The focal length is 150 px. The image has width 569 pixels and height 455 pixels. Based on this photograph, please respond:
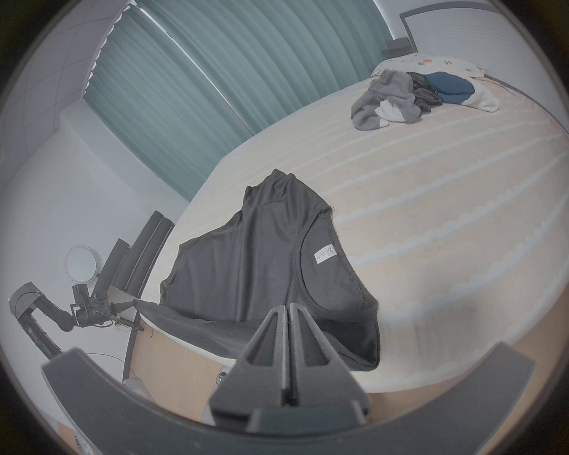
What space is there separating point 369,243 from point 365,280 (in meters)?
0.051

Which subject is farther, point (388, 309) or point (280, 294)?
point (280, 294)

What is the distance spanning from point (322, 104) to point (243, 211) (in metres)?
0.901

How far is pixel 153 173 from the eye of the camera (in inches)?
76.57

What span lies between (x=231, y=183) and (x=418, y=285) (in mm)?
728

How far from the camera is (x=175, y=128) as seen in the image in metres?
1.409

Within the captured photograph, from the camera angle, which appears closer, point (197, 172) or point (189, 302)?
point (189, 302)

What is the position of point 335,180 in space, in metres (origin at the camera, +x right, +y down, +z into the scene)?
(0.106, -0.097, 0.299)

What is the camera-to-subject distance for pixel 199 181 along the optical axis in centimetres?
205.2

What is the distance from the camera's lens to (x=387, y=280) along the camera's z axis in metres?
0.151

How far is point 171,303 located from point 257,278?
31.9 cm

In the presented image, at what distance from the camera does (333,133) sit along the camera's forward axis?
0.433 meters

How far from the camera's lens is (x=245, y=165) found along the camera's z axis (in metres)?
0.733

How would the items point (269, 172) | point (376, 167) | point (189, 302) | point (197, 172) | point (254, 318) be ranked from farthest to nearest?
point (197, 172), point (269, 172), point (189, 302), point (376, 167), point (254, 318)

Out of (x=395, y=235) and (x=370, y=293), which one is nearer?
(x=370, y=293)

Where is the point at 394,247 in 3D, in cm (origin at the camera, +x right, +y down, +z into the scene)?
(13.8, 2.5, 16.8)

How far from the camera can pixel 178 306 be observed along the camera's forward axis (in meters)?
0.324

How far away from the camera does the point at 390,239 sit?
0.177 metres

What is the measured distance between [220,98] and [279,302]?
181.5cm

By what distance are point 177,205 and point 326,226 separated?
2.732 meters

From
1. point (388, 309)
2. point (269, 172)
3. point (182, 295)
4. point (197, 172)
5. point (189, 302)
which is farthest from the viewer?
point (197, 172)

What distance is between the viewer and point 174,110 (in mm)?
1238

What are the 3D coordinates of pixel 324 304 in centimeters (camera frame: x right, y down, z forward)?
(5.0, 9.4, 17.3)
